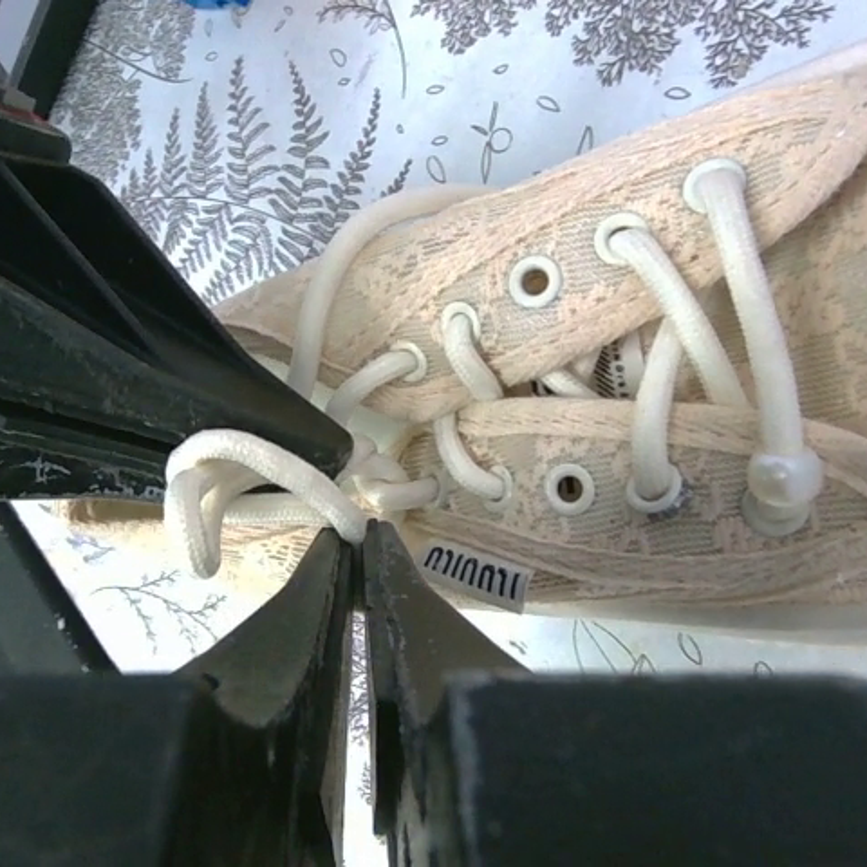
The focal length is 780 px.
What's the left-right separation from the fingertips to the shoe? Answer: 5.7 cm to the right
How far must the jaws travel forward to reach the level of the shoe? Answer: around 0.6 cm
